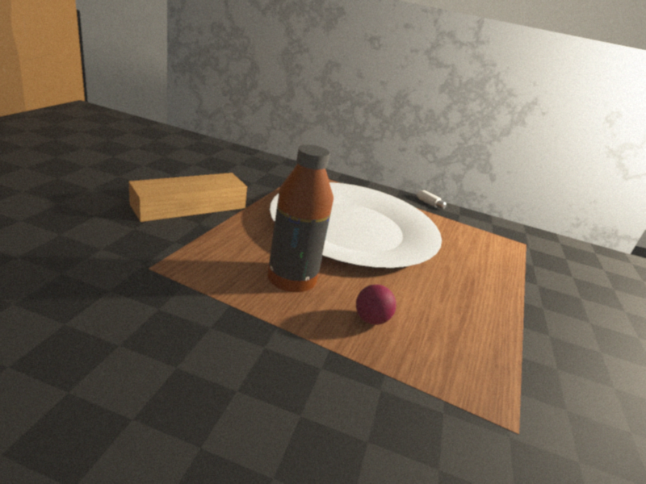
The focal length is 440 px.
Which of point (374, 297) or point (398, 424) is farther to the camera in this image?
point (374, 297)

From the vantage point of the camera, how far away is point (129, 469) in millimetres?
277

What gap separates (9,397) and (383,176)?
3.037ft

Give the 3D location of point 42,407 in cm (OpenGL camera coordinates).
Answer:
(-19.2, -11.4, -30.2)

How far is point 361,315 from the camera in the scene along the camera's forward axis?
16.82 inches

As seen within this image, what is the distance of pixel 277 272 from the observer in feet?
1.500

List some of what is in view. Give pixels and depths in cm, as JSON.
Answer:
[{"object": "bottle", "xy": [301, 222], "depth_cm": 42.1}, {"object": "block", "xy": [186, 196], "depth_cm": 54.9}, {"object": "plate", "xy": [376, 229], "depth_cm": 61.3}, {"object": "plug", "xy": [431, 199], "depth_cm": 72.5}]

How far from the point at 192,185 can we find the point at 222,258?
0.130 metres

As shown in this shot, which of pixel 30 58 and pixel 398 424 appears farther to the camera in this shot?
pixel 30 58

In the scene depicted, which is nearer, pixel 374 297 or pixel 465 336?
pixel 374 297

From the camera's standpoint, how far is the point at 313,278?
1.535 ft

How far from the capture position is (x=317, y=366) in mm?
380

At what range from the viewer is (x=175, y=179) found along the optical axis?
0.574 metres

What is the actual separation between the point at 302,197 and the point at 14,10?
0.650m

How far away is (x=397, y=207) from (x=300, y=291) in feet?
0.881

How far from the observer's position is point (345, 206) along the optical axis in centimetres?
66.2

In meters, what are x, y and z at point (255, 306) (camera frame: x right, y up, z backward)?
(-0.066, -0.063, -0.433)

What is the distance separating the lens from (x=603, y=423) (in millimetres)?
382
